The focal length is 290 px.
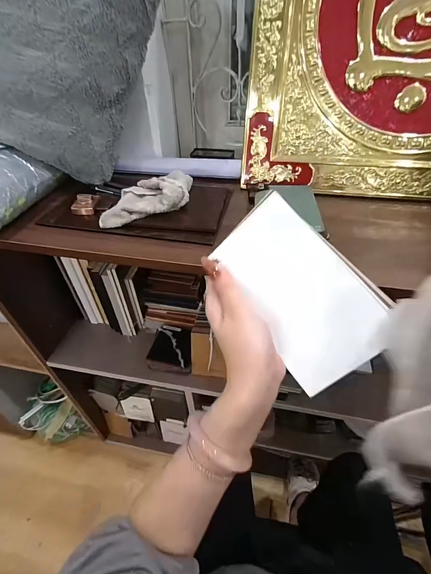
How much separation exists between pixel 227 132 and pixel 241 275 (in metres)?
0.666

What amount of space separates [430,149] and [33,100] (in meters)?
0.654

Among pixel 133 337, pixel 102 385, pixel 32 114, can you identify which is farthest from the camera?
pixel 102 385

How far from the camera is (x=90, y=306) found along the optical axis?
0.747 m

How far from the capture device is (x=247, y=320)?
0.736 ft

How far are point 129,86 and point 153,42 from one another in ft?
0.565

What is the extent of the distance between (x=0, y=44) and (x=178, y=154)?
1.372ft

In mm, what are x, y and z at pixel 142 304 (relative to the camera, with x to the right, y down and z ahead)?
(-190, 46, 740)

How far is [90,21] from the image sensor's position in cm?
39.0

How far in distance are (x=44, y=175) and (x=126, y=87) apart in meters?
0.214

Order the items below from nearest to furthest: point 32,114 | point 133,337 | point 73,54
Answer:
point 73,54 < point 32,114 < point 133,337

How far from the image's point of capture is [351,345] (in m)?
0.231

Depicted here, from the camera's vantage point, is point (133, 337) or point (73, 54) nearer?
point (73, 54)

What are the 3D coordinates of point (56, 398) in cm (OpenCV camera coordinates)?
(-51.3, 36.0, 92.5)

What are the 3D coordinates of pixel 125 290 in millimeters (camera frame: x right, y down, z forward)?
(-211, 9, 668)

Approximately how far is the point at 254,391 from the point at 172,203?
1.095 feet

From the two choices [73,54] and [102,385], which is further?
[102,385]

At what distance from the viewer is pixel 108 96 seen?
0.452 m

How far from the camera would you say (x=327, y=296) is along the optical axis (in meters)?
0.242

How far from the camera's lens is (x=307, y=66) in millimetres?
465

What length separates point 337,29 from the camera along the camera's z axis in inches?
17.36

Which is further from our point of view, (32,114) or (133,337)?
(133,337)

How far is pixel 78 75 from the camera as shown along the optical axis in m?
0.424
